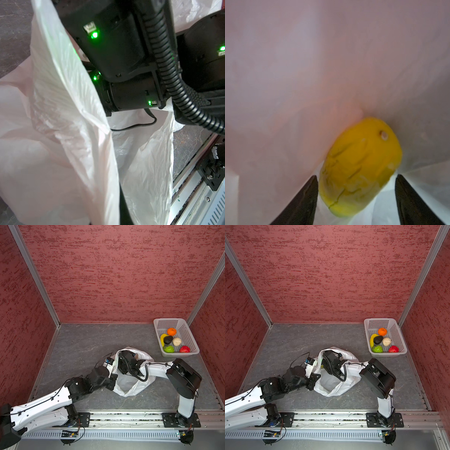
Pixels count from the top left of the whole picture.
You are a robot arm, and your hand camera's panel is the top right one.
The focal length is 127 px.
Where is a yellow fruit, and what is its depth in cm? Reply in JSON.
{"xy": [362, 154], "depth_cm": 7.7}
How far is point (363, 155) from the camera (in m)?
0.077
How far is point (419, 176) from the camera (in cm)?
9.5
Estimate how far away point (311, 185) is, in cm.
8.0
